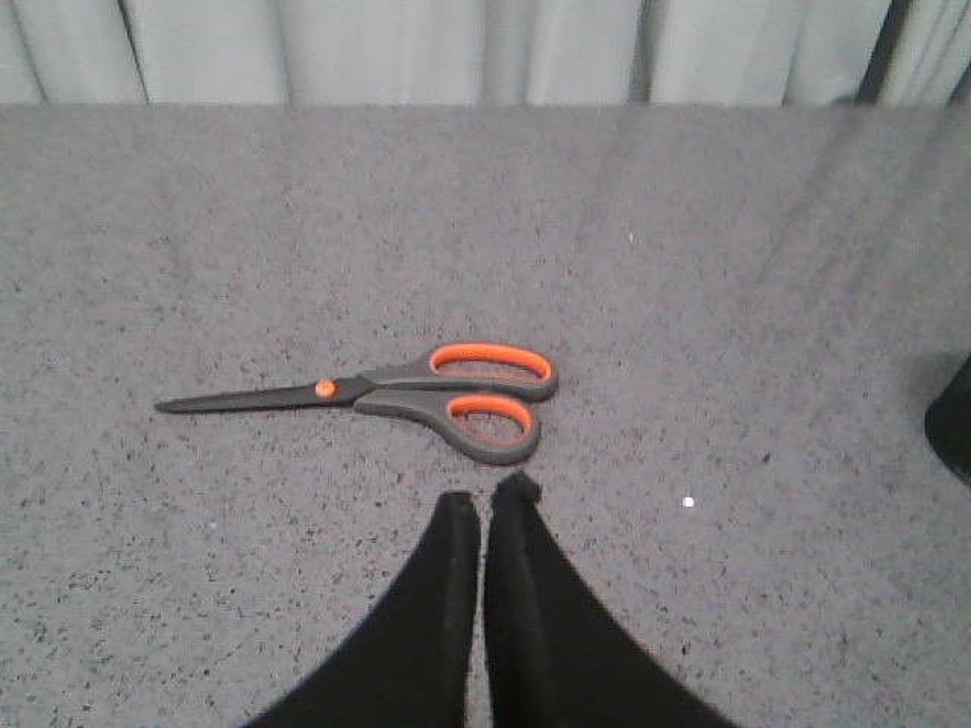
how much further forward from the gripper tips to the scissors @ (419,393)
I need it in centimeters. Approximately 24.9 cm
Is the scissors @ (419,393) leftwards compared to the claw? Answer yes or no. Yes
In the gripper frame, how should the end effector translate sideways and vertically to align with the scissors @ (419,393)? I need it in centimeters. 3.0 cm left, then 9.0 cm down
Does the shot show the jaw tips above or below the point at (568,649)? Above
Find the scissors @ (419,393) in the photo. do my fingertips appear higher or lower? Lower
